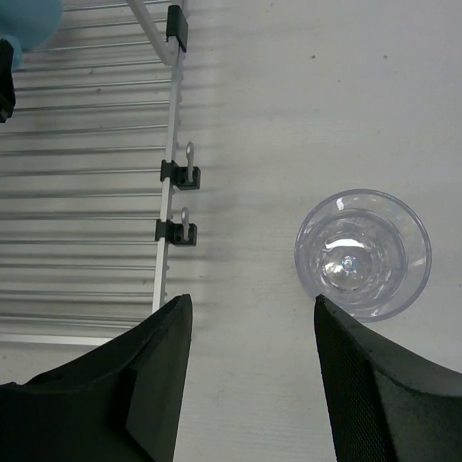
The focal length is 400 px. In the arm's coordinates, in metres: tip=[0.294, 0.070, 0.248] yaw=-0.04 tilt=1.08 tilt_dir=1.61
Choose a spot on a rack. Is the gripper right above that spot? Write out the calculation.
Rack: at (51, 215)
Going straight down, the gripper lands at: (291, 312)
Error right in the picture ≈ -0.261 m
Error up in the picture ≈ 0.106 m
Picture right, in the arm's axes = (cos(yaw), sin(yaw)) = (cos(-0.04), sin(-0.04)) = (0.999, -0.040)
Picture up, in the arm's axes = (-sin(yaw), cos(yaw)) = (0.040, 0.999)
Move = error right · picture right + error up · picture up = -0.261 · (0.999, -0.040) + 0.106 · (0.040, 0.999) = (-0.256, 0.116) m
New position = tip + move = (0.294, 0.070) + (-0.256, 0.116) = (0.038, 0.186) m
Distance to move = √((-0.256)² + 0.116²) = 0.281 m
Lined up (within 0.02 m)? 0.281 ≥ 0.02, so no
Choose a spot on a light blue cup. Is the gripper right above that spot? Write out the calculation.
Light blue cup: at (24, 22)
Going straight down, the gripper lands at: (291, 312)
Error right in the picture ≈ -0.248 m
Error up in the picture ≈ 0.276 m
Picture right, in the arm's axes = (cos(yaw), sin(yaw)) = (cos(-0.04), sin(-0.04)) = (0.999, -0.040)
Picture up, in the arm's axes = (-sin(yaw), cos(yaw)) = (0.040, 0.999)
Move = error right · picture right + error up · picture up = -0.248 · (0.999, -0.040) + 0.276 · (0.040, 0.999) = (-0.237, 0.286) m
New position = tip + move = (0.294, 0.070) + (-0.237, 0.286) = (0.057, 0.356) m
Distance to move = √((-0.237)² + 0.286²) = 0.371 m
Lined up (within 0.02 m)? 0.371 ≥ 0.02, so no
